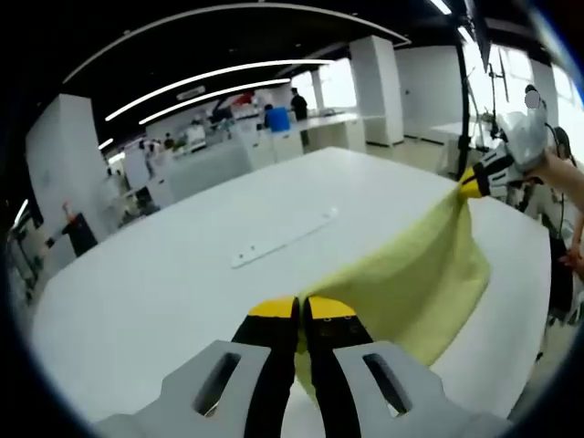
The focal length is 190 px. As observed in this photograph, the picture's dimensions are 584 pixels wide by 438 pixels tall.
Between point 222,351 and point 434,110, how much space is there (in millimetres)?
5036

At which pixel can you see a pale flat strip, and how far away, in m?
(283, 245), 0.418 m

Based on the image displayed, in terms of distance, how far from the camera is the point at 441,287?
0.210m

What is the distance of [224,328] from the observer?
254 mm

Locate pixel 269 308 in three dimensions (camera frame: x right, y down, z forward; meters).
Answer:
(-0.016, 0.049, 0.092)

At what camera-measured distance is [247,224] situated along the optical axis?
20.27 inches

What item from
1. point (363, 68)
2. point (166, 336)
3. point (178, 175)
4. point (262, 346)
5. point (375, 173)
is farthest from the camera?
point (363, 68)

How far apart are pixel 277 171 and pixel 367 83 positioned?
3.978 metres

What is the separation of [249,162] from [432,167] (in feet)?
9.016

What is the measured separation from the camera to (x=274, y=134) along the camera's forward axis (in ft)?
7.390

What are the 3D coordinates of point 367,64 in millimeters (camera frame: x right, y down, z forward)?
(1451, -3254, 3072)

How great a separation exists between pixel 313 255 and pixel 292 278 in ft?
0.218

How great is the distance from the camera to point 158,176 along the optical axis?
1.719 metres

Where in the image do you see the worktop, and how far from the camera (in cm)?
(164,274), 38.1 cm

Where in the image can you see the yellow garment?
[411, 283]

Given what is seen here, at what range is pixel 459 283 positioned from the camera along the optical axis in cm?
21.7

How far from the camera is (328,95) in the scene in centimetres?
498.5

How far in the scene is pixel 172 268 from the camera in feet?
1.299

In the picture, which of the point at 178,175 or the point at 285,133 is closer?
the point at 178,175

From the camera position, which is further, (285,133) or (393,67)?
(393,67)
